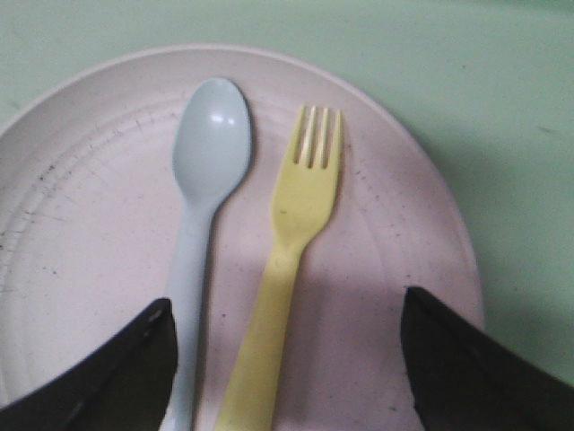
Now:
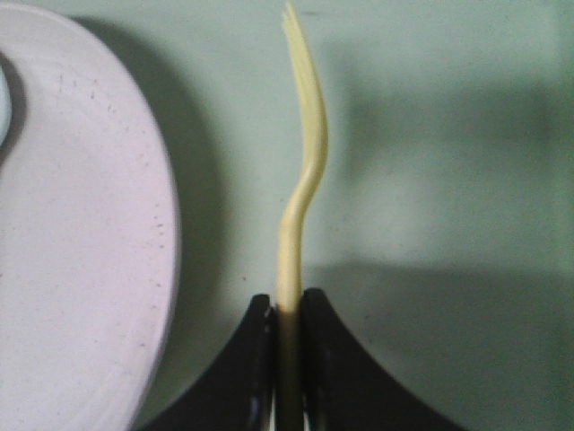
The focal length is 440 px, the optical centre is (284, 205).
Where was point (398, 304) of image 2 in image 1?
out of view
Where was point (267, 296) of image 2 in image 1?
on the gripper
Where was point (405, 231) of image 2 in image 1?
out of view
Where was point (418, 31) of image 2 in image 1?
out of view
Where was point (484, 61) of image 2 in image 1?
out of view
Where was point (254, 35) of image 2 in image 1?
[492, 135]
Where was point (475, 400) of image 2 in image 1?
out of view
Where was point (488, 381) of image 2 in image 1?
out of view
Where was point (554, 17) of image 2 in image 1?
out of view
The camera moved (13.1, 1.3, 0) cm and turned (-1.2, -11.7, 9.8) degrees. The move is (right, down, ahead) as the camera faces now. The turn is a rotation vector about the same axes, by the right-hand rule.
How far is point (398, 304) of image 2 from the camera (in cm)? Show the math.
Same point in image 1: out of view, so can't triangulate
Depth by eye: about 13.7 cm
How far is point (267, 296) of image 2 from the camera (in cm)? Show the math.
Same point in image 1: it moves with the camera, so can't triangulate
Depth by eye: about 11.3 cm
